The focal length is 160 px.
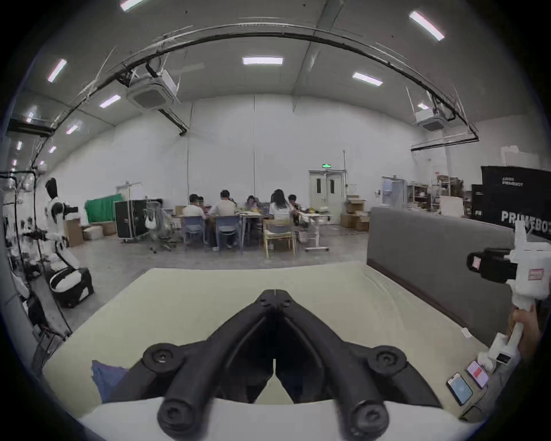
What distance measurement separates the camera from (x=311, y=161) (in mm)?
6001

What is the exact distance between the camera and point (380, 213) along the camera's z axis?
3.724ft

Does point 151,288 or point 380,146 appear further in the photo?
point 380,146

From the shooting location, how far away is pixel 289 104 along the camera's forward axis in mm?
5560

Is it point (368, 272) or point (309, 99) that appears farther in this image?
point (309, 99)

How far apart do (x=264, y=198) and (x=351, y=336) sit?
566.8cm

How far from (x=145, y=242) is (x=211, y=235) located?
255.0 cm

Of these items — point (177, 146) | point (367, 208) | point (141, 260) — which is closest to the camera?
point (141, 260)

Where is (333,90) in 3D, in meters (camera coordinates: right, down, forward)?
(2.312, -5.223, 4.888)

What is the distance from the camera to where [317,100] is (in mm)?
5622

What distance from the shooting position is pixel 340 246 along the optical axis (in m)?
3.62

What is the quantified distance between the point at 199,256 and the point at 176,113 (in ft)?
20.50

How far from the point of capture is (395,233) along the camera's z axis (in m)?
0.96

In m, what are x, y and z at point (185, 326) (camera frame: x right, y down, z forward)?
(-0.437, 0.514, 0.608)

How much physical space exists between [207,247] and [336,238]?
3.36 meters

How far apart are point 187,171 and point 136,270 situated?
4.53 metres

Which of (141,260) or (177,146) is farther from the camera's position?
(177,146)

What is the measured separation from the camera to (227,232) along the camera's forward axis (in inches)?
121.04

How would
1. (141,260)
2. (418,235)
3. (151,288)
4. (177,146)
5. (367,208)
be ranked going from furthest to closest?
(367,208), (177,146), (141,260), (151,288), (418,235)

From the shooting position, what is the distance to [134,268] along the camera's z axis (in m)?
2.13

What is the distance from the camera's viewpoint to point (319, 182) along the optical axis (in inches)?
246.01

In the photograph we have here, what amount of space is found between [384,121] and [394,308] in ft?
29.74

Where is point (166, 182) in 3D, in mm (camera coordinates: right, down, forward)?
(-4356, -1540, 5479)
